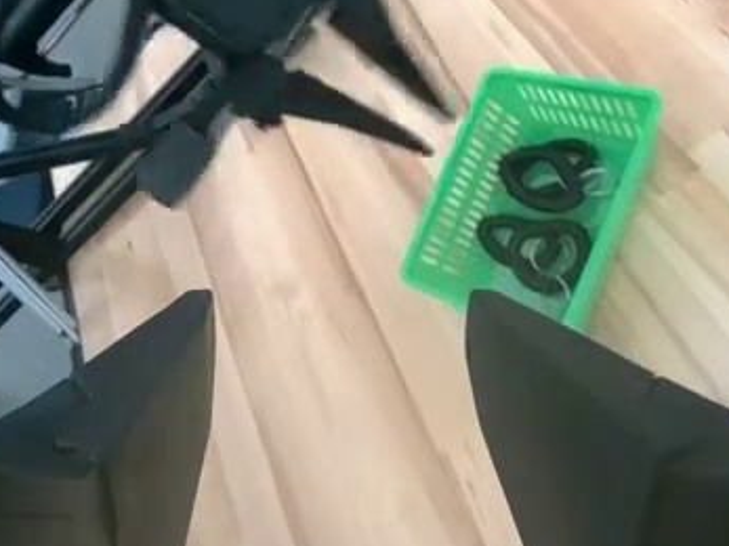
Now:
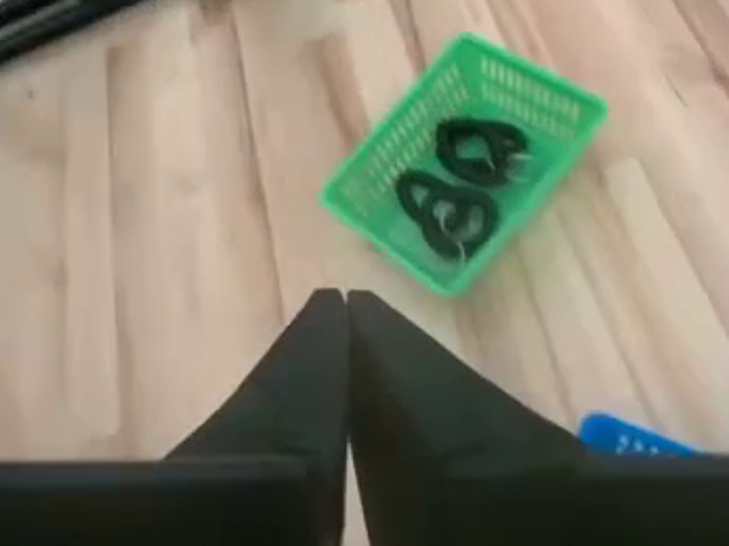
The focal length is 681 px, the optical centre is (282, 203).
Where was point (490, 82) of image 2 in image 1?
[536, 104]
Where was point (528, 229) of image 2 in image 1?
[627, 242]
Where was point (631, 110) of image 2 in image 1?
[696, 79]
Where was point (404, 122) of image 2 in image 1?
[463, 170]
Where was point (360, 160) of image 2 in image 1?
[432, 220]
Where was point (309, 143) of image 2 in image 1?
[384, 217]
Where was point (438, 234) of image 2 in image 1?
[533, 274]
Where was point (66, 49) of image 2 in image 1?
[147, 195]
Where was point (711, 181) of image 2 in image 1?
out of view
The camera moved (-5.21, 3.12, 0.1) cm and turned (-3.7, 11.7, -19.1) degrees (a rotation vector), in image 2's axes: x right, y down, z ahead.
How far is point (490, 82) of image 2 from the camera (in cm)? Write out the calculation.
In image 1: (536, 104)
Lens distortion: small
Without the rotation = (536, 104) rotated by (3.7, -11.7, 19.1) degrees = (415, 129)
Disparity in x = 415 - 490 = -75 px
Pixels from centre = 415 - 282 = 133 px
Depth = (focal length * move right - pixels from centre * move ahead) / disparity = (681 * (-5.21) - 133 * 0.1) / (-75) = (-3548.01 - 13.3) / (-75) = -3561.31 / (-75) = 47.5 cm
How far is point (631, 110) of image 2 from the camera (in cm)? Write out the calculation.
In image 1: (696, 79)
Lens distortion: small
Without the rotation = (696, 79) rotated by (3.7, -11.7, 19.1) degrees = (551, 157)
Disparity in x = 551 - 631 = -80 px
Pixels from centre = 551 - 282 = 269 px
Depth = (focal length * move right - pixels from centre * move ahead) / disparity = (681 * (-5.21) - 269 * 0.1) / (-80) = (-3548.01 - 26.9) / (-80) = -3574.91 / (-80) = 44.7 cm
